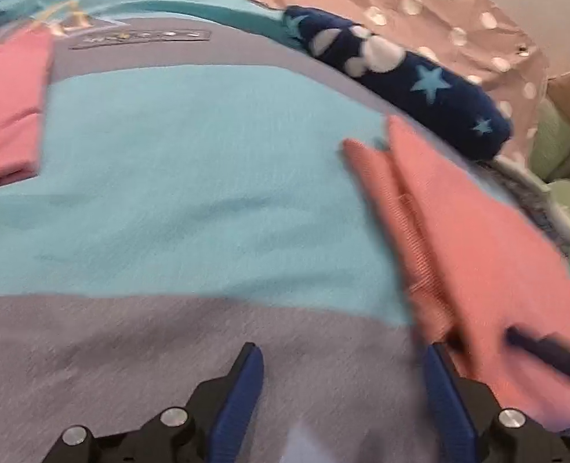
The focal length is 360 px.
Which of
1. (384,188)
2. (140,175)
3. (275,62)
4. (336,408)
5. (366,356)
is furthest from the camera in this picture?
(275,62)

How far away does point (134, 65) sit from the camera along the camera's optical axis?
0.299 m

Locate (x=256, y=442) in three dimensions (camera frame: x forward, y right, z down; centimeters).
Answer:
(10.5, -1.2, 6.9)

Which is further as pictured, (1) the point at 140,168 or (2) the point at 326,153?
(2) the point at 326,153

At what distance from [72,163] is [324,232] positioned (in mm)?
163

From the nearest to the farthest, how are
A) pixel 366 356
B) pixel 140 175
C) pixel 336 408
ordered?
pixel 336 408 → pixel 366 356 → pixel 140 175

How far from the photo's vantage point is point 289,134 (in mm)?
244

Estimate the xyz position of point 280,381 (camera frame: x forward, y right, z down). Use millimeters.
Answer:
(123, -3, 54)

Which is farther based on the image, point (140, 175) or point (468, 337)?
point (140, 175)

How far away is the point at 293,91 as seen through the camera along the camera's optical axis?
0.955ft

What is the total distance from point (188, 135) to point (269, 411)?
0.174 m

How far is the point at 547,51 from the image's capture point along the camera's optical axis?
1114 millimetres

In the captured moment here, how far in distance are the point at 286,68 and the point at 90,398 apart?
0.333 m

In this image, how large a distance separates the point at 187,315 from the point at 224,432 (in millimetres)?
58

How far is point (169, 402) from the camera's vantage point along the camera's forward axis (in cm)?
10.8

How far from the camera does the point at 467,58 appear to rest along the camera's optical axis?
39.05 inches

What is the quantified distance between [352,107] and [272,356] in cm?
26.9

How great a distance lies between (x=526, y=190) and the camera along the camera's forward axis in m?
0.486

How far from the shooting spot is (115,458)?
0.227 ft

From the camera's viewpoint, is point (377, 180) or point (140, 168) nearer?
point (140, 168)

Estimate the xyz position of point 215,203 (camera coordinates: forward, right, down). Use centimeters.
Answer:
(17.7, -3.5, -1.4)

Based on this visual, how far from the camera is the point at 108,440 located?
7.5 cm

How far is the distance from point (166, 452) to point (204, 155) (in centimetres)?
16.9
